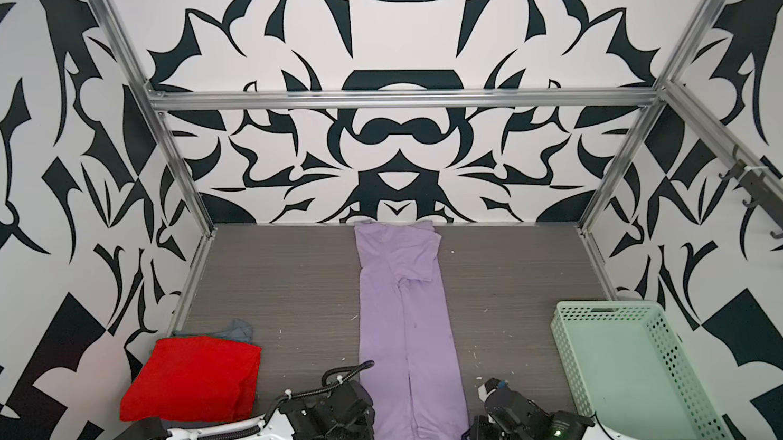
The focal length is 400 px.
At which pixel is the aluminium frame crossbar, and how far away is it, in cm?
(632, 96), 98.2 cm
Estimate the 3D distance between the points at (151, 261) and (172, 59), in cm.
47.5
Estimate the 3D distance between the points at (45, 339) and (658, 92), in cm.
134.7
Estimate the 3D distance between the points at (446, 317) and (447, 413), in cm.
24.1
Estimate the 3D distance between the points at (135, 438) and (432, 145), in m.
0.912
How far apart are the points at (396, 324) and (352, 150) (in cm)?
48.4
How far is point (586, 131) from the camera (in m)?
1.037
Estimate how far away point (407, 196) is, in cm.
119.5
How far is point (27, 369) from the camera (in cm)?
63.5
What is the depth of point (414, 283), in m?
1.092
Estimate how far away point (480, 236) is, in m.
1.249
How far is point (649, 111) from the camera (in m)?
0.965
